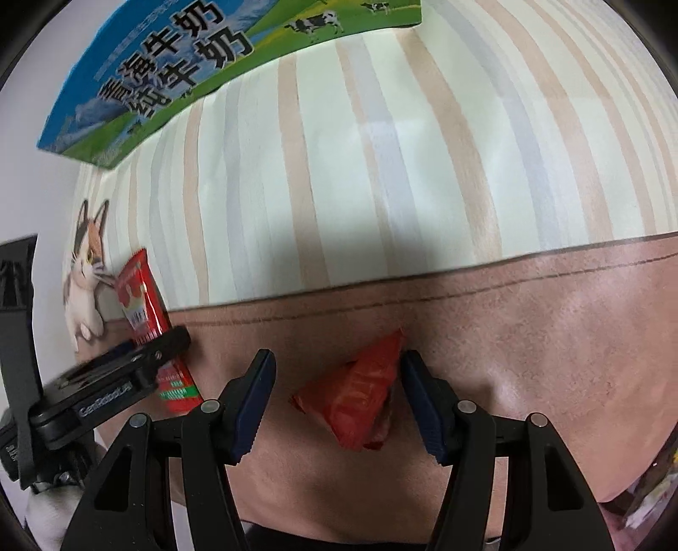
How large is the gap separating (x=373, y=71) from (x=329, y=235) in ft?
0.30

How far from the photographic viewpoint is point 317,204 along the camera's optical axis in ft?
0.39

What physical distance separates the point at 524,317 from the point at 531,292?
1.1 cm

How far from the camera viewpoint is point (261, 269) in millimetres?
133

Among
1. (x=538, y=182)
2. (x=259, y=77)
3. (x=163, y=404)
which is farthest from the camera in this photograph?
(x=163, y=404)

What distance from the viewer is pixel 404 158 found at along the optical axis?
0.11 meters

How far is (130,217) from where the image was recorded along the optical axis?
147 mm

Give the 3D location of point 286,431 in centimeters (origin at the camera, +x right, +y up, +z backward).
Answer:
(-3.2, -8.9, -14.3)

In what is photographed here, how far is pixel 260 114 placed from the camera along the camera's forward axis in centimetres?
12.0

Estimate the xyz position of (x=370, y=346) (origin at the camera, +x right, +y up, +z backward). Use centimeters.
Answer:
(1.5, -2.7, -11.8)

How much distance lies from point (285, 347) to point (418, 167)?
110 millimetres

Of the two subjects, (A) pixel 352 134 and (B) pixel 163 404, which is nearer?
(A) pixel 352 134

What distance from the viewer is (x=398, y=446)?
12.3cm

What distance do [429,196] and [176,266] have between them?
0.492 ft

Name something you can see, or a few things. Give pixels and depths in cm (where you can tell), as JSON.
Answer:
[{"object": "mat", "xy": [423, 169], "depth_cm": 10.3}, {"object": "small orange-red snack packet", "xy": [360, 402], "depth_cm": 9.9}, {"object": "cat", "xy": [85, 276]}, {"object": "red spicy-strip packet", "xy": [140, 296], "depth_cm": 14.7}, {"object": "milk carton", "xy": [169, 71]}]

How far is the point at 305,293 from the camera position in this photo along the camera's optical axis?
0.13 metres

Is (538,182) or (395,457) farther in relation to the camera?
(395,457)

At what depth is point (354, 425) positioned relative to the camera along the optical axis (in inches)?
3.82
